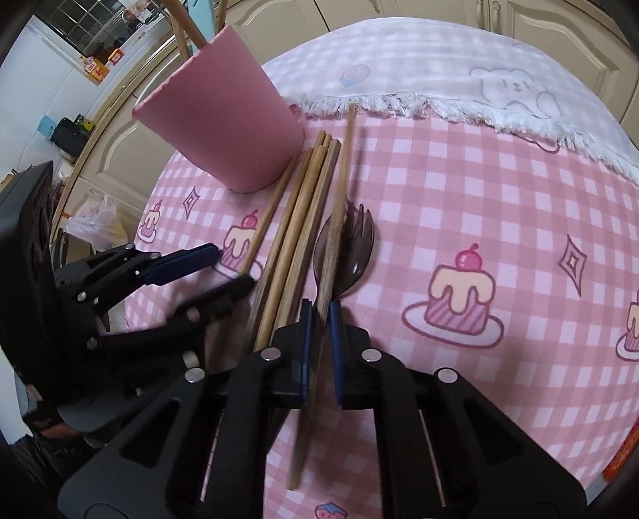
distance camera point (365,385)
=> About 6.8 cm
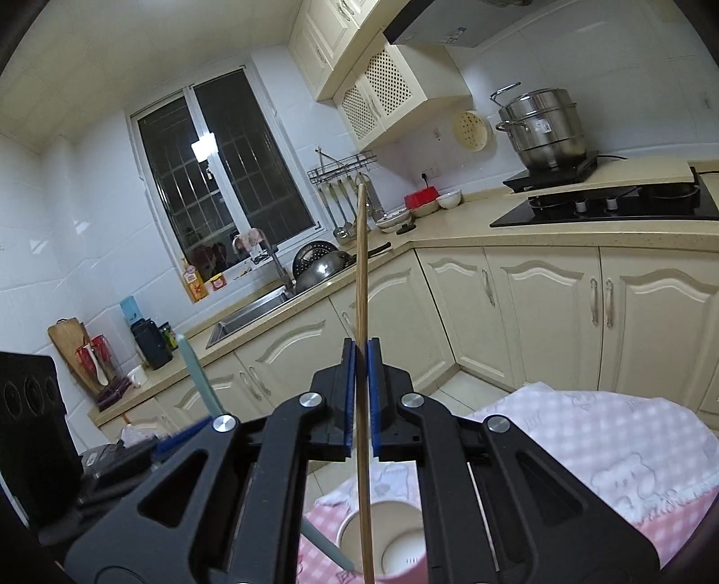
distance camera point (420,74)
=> About 96.0 cm
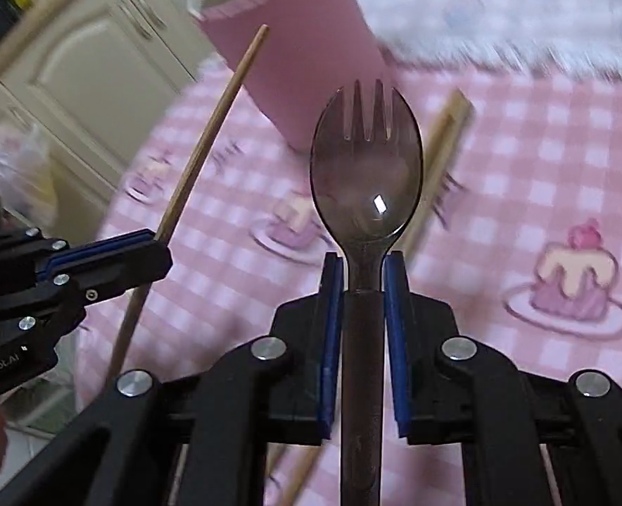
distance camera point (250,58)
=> About 17.9 cm
